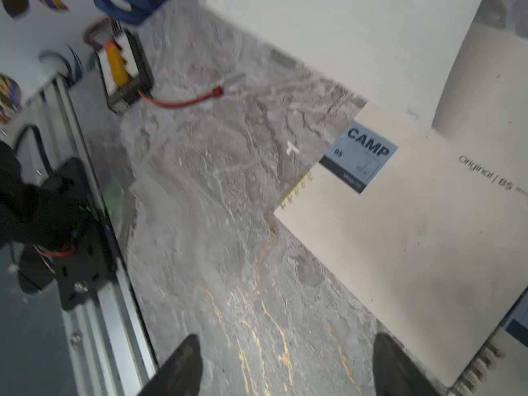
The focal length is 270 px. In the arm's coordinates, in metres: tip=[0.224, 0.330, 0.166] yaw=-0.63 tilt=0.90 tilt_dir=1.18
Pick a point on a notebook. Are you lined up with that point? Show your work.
Notebook: at (436, 241)
Where the gripper would land if lowered straight down: (342, 333)
Gap right in the picture: about 0.084 m
Gap up in the picture: about 0.068 m
Picture right, in the arm's axes = (cos(yaw), sin(yaw)) = (cos(-0.63), sin(-0.63)) = (0.808, -0.589)
Picture up, in the arm's axes = (-sin(yaw), cos(yaw)) = (0.589, 0.808)
Move = gap right * picture right + gap up * picture up = 0.084 * (0.808, -0.589) + 0.068 * (0.589, 0.808) = (0.108, 0.005) m
Goal = tip + move = (0.224, 0.330) + (0.108, 0.005) = (0.332, 0.335) m
Distance to move = sqrt(0.108^2 + 0.005^2) = 0.108 m
Lined up (within 0.02 m)? 0.108 >= 0.02, so no
